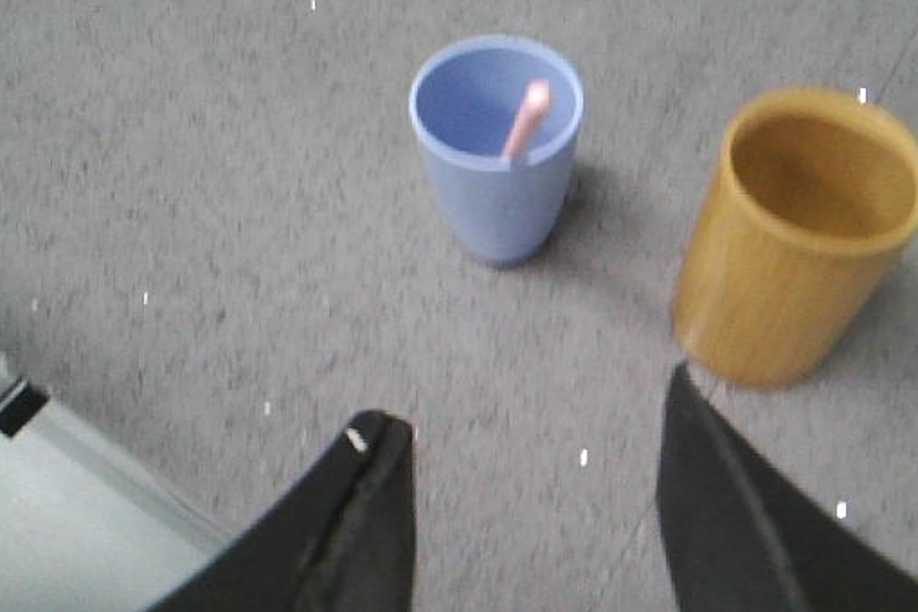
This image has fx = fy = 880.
1. remaining fingertip advance to the blue cup (centimetres)?
Projected onto the approach axis, the distance from the fingertips to the blue cup comes to 28.4 centimeters.
2. From the jaws, how far left or right is the blue cup (centimetres)?
Measured left/right from the fingertips, the blue cup sits 1.0 centimeters left.
